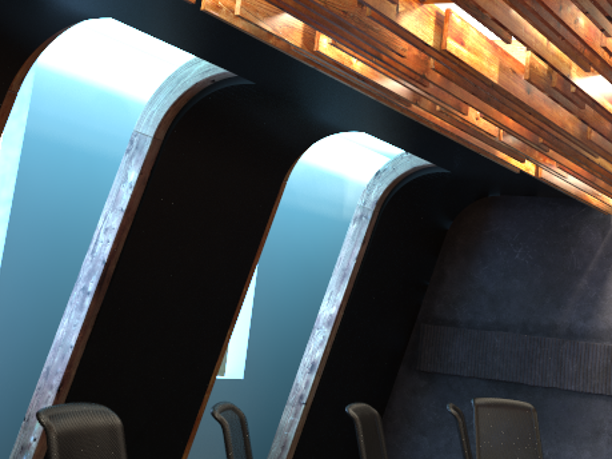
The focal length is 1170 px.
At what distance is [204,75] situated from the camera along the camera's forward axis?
750 centimetres

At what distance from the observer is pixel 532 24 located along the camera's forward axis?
4.87 m

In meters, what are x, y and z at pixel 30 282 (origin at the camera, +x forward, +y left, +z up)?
(8.48, 1.95, -0.36)

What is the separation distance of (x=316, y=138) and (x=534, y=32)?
3.73 m

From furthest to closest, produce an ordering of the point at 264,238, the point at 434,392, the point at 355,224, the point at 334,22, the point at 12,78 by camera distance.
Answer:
the point at 434,392
the point at 355,224
the point at 264,238
the point at 12,78
the point at 334,22

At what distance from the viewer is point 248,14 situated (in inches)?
210

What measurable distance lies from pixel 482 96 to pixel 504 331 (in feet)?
17.7

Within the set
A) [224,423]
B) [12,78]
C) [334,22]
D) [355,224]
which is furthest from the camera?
[355,224]

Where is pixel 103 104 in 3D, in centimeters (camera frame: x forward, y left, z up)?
(900, 156, 96)

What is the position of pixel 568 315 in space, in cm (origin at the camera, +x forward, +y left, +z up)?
(1121, -248, -80)

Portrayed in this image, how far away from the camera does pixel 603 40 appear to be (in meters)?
5.10

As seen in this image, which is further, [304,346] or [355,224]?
[304,346]

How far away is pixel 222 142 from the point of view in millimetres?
8183

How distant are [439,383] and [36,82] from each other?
5.34 m

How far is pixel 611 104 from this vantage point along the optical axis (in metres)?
6.45

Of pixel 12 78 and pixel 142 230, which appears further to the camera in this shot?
pixel 142 230

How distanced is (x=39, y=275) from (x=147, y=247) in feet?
3.51

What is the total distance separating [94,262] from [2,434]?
4.99ft

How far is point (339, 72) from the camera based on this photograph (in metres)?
6.30

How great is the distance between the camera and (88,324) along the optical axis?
25.4 feet

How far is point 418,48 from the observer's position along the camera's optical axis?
18.3ft

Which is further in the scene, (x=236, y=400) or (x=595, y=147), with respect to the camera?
(x=236, y=400)

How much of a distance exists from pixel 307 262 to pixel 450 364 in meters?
1.72
